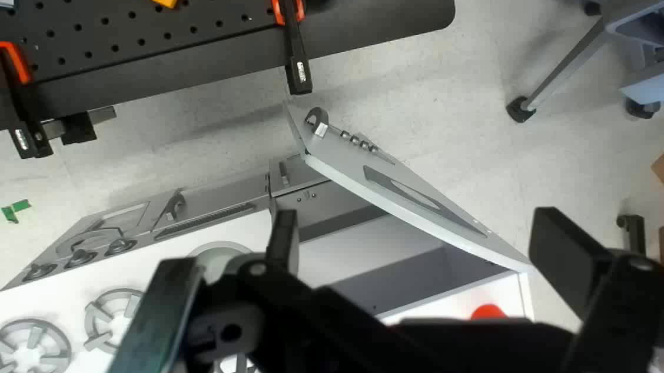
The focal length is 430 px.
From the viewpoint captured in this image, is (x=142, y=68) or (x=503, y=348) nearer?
(x=503, y=348)

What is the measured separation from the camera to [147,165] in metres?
1.142

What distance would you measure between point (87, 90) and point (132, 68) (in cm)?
4.8

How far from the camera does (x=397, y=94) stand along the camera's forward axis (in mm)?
1195

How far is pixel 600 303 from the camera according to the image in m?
0.093

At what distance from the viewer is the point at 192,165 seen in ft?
3.805

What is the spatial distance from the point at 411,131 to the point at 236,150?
19.37 inches

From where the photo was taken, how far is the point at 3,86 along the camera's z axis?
38.0 centimetres

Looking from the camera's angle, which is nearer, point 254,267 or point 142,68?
point 254,267

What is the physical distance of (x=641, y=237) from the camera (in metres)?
1.367

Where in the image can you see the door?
(398, 183)

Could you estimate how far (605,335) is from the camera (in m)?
0.083

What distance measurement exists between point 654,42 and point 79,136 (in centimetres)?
92.2

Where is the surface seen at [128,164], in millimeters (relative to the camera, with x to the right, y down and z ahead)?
(-531, -58, 1134)

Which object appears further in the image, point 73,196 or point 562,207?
point 562,207

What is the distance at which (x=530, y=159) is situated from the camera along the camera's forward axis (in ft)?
4.275

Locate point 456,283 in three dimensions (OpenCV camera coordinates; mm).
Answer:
(174, 135, 604)

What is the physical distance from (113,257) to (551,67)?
3.948 ft
